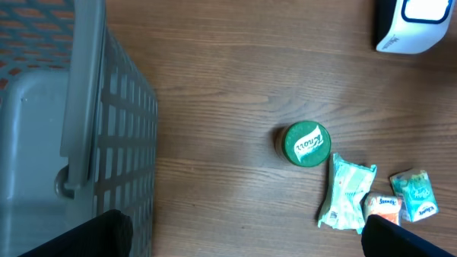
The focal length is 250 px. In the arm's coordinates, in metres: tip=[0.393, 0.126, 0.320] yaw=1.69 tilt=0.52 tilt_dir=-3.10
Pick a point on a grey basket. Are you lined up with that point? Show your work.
Grey basket: pixel (78, 102)
Going straight down, the gripper lands at: (234, 169)
Offset right in the image: about -0.097 m
Offset up in the image: about 0.058 m
Image right, in the arm's axes = (cos(yaw), sin(yaw)) = (cos(1.69), sin(1.69)) = (-0.119, 0.993)
Image up, in the arm's axes = (-sin(yaw), cos(yaw)) = (-0.993, -0.119)
Move = offset right * image right + offset up * image up = -0.097 * (-0.119, 0.993) + 0.058 * (-0.993, -0.119) = (-0.046, -0.103) m
Target = tip + move = (0.393, 0.126) + (-0.046, -0.103) = (0.347, 0.023) m
Distance to move = sqrt((-0.046)^2 + (-0.103)^2) = 0.113 m
Lined up (within 0.02 m)? 0.113 >= 0.02, so no
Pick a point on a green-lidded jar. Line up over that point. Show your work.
Green-lidded jar: pixel (303, 141)
Going straight down, the gripper lands at: (234, 169)
Offset right in the image: about 0.092 m
Offset up in the image: about 0.044 m
Image right, in the arm's axes = (cos(yaw), sin(yaw)) = (cos(1.69), sin(1.69)) = (-0.119, 0.993)
Image up, in the arm's axes = (-sin(yaw), cos(yaw)) = (-0.993, -0.119)
Move = offset right * image right + offset up * image up = 0.092 * (-0.119, 0.993) + 0.044 * (-0.993, -0.119) = (-0.055, 0.086) m
Target = tip + move = (0.393, 0.126) + (-0.055, 0.086) = (0.338, 0.212) m
Distance to move = sqrt((-0.055)^2 + 0.086^2) = 0.102 m
Already lined up (within 0.02 m)? 0.102 >= 0.02, so no
